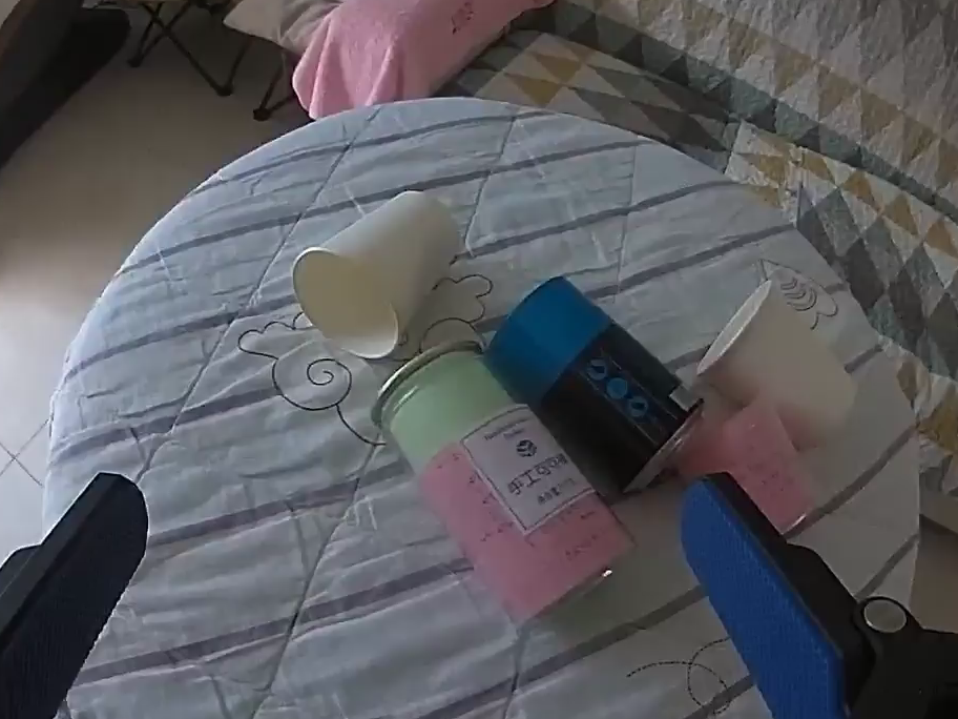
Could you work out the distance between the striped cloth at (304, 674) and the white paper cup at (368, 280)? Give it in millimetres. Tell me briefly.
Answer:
About 199 millimetres apart.
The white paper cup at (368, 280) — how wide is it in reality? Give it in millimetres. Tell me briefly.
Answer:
I'd put it at 61 millimetres.
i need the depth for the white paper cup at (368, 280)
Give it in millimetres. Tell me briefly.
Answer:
The depth is 331 millimetres.
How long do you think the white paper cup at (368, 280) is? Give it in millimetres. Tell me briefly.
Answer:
102 millimetres.
